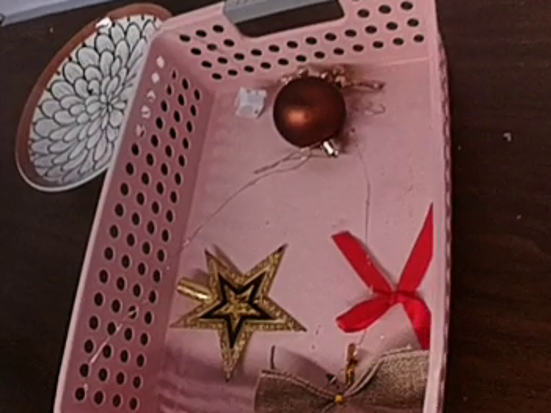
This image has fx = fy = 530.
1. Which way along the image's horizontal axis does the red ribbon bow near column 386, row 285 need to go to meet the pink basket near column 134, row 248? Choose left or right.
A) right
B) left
B
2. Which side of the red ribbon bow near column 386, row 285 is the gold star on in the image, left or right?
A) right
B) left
B
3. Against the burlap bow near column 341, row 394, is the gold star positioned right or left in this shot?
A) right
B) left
B
